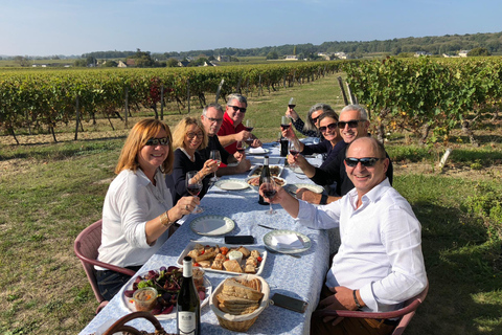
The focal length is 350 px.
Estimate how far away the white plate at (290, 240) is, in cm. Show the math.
Edges: (263, 240), (311, 243)
Actual size ≈ 31.7 cm
Apparent size = √((311 − 263)² + (243 − 240)²) = 48 px
Distance = focal length × actual size ÷ apparent size = 350 × 31.7 ÷ 48 = 231.1 cm
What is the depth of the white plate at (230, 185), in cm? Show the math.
Edges: (215, 185), (249, 185)
Actual size ≈ 33.9 cm
Apparent size = 249 − 215 = 34 px
Distance = focal length × actual size ÷ apparent size = 350 × 33.9 ÷ 34 = 349.0 cm
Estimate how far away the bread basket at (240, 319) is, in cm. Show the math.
Edges: (209, 303), (269, 303)
Actual size ≈ 24.9 cm
Apparent size = 269 − 209 = 60 px
Distance = focal length × actual size ÷ apparent size = 350 × 24.9 ÷ 60 = 145.2 cm
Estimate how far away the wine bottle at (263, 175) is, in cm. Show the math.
Edges: (266, 155), (262, 205)
Actual size ≈ 38.7 cm
Apparent size = √((266 − 262)² + (205 − 155)²) = 50 px
Distance = focal length × actual size ÷ apparent size = 350 × 38.7 ÷ 50 = 270.9 cm
